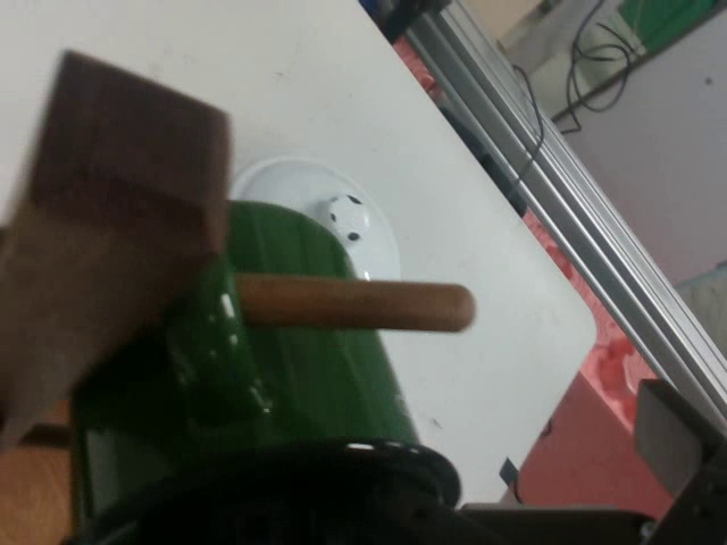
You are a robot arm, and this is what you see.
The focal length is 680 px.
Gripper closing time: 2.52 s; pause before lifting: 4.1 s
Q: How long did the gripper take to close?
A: 2.52 s
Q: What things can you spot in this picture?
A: I can see a shiny green object with a black rim, a wooden peg and post, a white saucer-like disc, a white table, a metal rail and some dark cables.
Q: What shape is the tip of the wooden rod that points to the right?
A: It has a rounded end, like a cylinder with softened edges.
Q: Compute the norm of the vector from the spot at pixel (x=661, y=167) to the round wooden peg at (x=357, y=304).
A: ~930 mm
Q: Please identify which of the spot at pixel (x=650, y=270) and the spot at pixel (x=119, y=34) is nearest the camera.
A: the spot at pixel (x=119, y=34)
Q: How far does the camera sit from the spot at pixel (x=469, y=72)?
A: ~819 mm
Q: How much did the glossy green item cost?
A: I can't tell from the photo.
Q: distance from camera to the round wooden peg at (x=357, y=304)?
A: ~127 mm
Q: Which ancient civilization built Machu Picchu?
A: Machu Picchu was built by the Inca in the 15th century.
